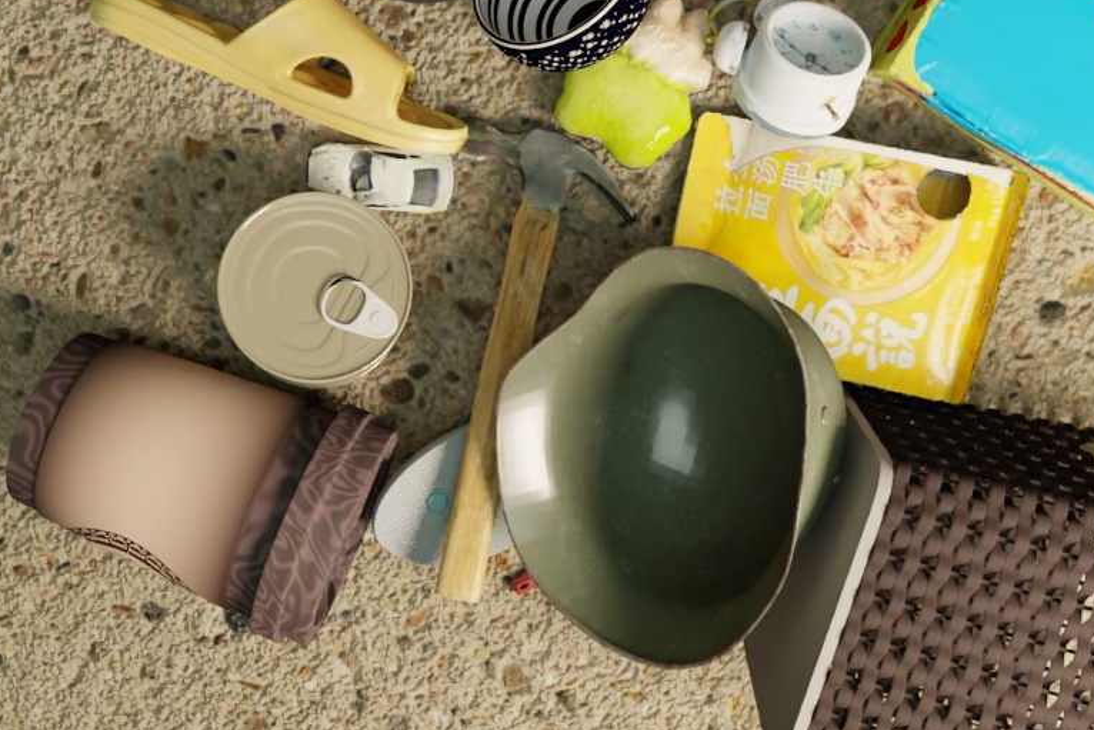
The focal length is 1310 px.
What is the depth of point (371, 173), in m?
0.903
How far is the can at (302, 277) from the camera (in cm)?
89.9
